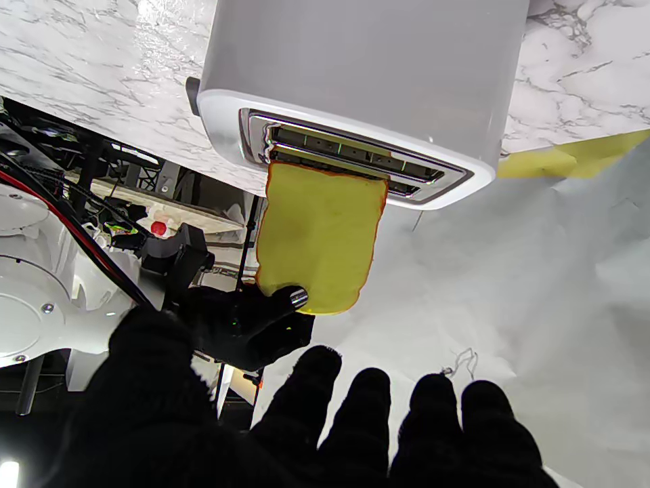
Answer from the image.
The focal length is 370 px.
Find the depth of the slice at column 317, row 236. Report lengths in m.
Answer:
0.328
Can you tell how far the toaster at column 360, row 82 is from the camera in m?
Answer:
0.232
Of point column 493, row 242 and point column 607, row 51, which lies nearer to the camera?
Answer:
point column 607, row 51
